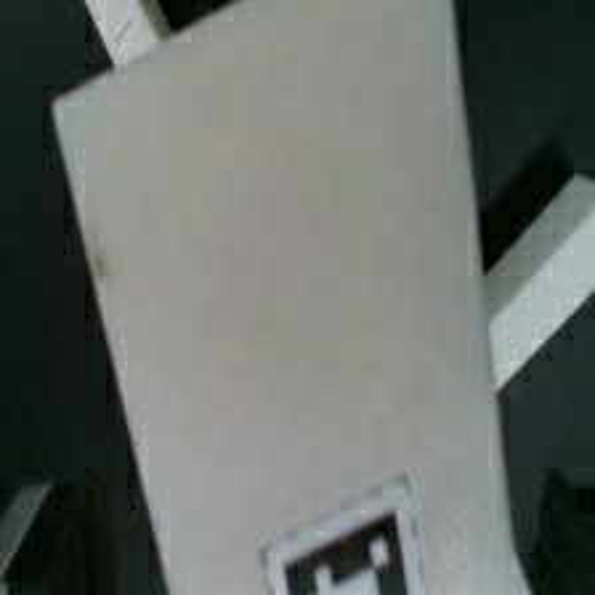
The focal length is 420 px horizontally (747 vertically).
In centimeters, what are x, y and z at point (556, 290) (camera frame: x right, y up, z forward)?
(12.6, 0.1, 20.8)

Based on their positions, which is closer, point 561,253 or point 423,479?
point 423,479

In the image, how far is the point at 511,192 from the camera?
22.7 centimetres

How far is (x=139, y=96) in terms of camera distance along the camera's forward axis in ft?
0.206

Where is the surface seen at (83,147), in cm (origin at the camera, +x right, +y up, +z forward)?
(-3.3, 1.2, 6.3)

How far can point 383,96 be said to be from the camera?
2.50 inches

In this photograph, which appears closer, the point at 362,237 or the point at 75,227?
the point at 362,237

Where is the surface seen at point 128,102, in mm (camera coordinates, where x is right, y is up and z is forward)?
(-26, 16, 63)

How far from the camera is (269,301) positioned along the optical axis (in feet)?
0.221

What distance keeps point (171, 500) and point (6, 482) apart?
0.874 ft

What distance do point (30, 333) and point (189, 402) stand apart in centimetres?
23.5

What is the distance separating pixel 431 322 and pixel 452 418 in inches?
0.40

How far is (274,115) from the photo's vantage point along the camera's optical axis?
0.064 meters

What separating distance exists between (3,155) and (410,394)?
0.255 m

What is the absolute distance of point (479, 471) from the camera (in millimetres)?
72

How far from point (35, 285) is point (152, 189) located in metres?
0.228

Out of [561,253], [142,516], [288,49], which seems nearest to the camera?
[288,49]

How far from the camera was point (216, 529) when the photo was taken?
0.236 feet

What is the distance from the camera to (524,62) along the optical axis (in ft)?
0.709

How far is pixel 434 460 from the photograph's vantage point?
7.1 cm

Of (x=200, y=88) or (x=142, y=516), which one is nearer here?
(x=200, y=88)

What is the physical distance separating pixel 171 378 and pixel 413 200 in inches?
1.65

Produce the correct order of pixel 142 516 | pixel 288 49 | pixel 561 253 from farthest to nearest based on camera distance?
pixel 142 516 → pixel 561 253 → pixel 288 49
